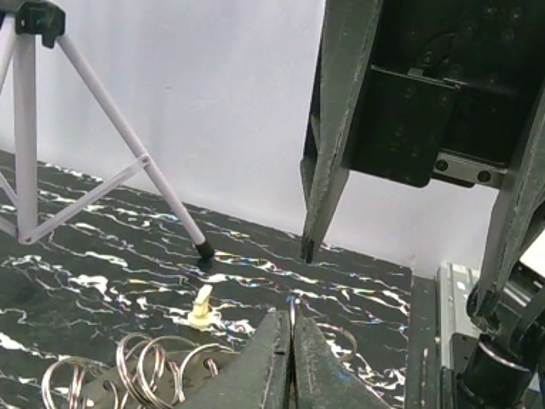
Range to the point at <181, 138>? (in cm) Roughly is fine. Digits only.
84

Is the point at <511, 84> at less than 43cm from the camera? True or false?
True

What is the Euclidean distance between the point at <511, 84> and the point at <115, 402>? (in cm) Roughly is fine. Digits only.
37

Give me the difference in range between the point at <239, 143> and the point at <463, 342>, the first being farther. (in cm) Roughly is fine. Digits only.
19

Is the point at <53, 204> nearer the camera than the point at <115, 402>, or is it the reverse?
point at <115, 402>

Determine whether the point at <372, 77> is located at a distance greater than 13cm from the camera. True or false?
True

